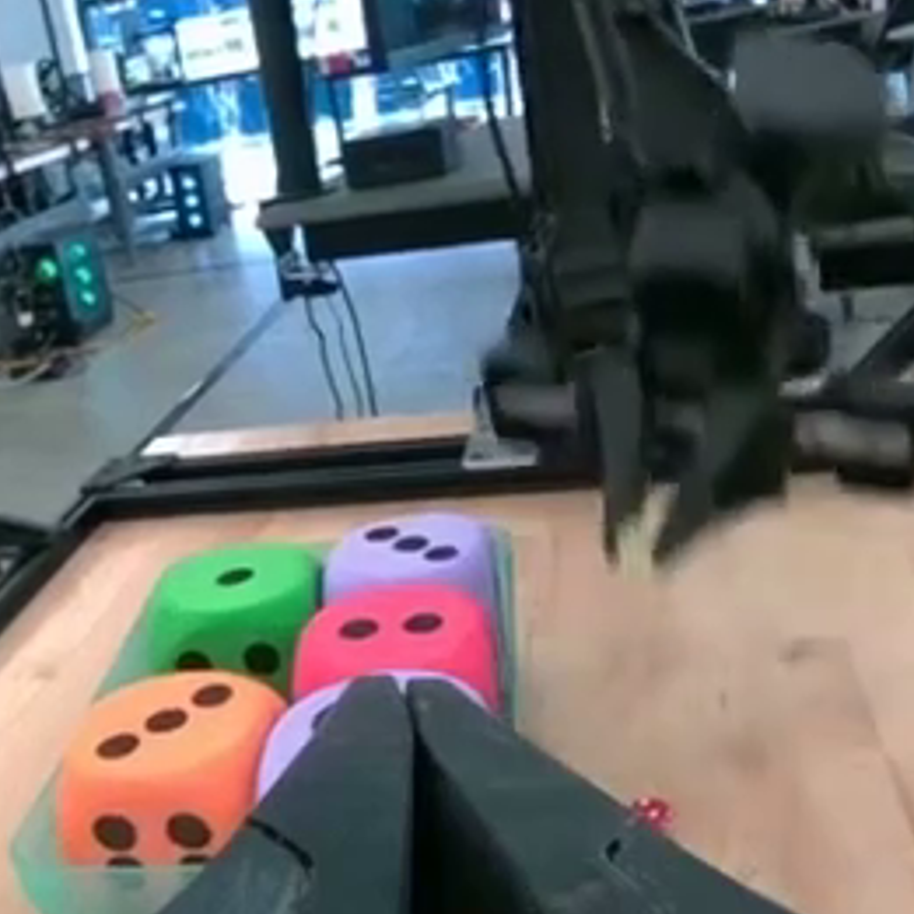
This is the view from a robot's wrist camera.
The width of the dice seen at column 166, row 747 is 7.2 centimetres.
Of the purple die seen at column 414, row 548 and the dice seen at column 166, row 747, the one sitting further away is the purple die.
